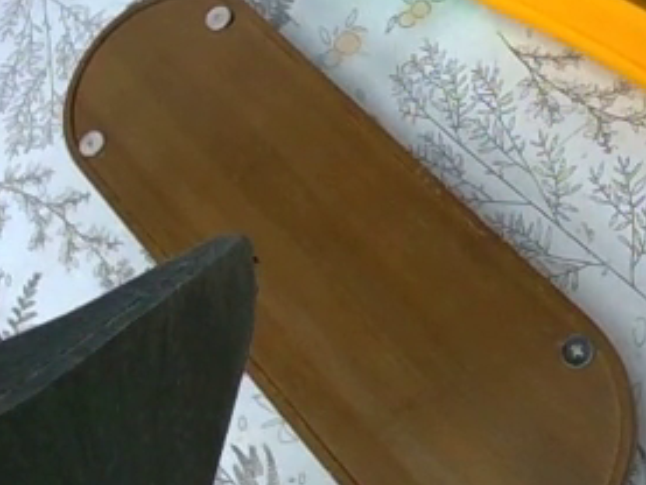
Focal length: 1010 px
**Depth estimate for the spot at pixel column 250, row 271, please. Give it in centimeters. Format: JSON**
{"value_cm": 15.9}

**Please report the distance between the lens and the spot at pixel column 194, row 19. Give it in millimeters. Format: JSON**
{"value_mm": 461}

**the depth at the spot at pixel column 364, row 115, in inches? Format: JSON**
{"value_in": 16.0}

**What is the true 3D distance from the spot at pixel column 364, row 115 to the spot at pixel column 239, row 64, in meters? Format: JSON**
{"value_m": 0.067}

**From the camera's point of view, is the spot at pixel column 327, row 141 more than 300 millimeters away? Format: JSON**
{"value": true}

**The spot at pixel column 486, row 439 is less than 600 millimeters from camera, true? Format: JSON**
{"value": true}

